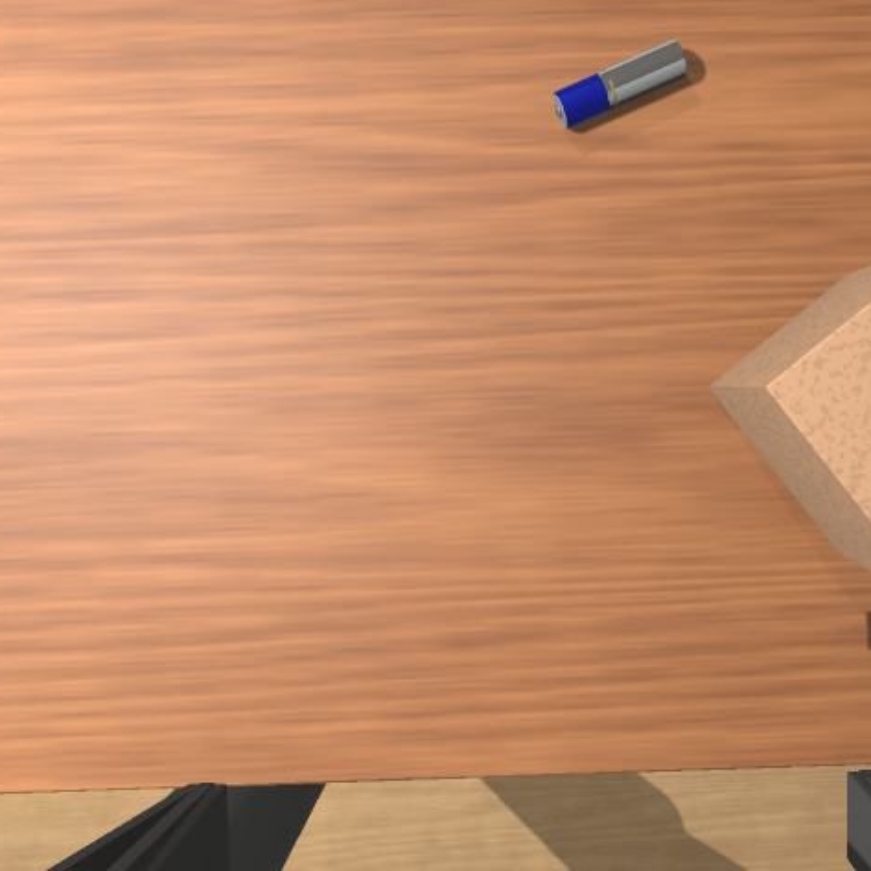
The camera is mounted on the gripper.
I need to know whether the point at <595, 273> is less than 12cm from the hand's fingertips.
No
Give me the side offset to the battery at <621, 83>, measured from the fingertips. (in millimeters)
Measured left/right from the fingertips, the battery at <621, 83> sits 33mm right.
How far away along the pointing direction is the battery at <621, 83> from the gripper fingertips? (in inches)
The fingertips would come level with the battery at <621, 83> after a forward move of 7.2in.
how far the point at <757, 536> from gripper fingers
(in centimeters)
Measured from the fingertips, the point at <757, 536> is 22.3cm away.
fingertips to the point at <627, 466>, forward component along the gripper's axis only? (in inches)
Moving straight along its axis, the tool tip reaches the level of the point at <627, 466> after 7.9in.
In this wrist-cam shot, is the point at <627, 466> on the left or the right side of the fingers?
With the gripper as reference, the point at <627, 466> sits to the right.
